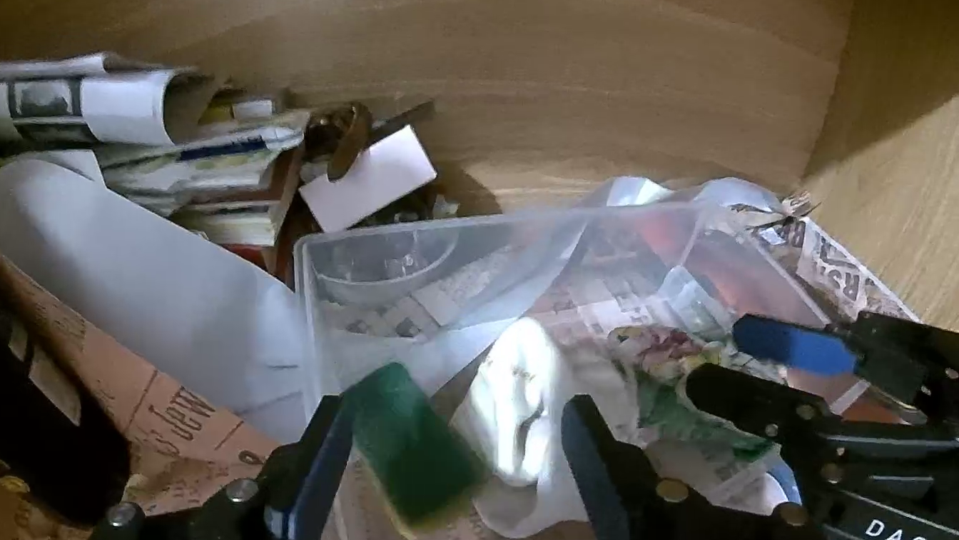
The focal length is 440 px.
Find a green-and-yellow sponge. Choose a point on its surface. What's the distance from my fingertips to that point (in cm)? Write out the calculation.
Where the fingertips would meet: pixel (456, 408), depth ≈ 13.1 cm
Green-and-yellow sponge: pixel (420, 448), depth ≈ 15.7 cm
Ahead = object depth − fingertip depth = 15.7 − 13.1 = 2.6 cm
Right of the fingertips ≈ -1.3 cm
Down from the fingertips ≈ 2.3 cm
Straight-line distance = √(ahead² + right² + down²) = √(2.6² + (-1.3)² + 2.3²) = 3.7 cm
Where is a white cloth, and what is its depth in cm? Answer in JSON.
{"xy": [521, 403], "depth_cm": 14.7}
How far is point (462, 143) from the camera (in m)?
0.304
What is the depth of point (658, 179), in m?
0.355
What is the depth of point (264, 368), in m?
0.211
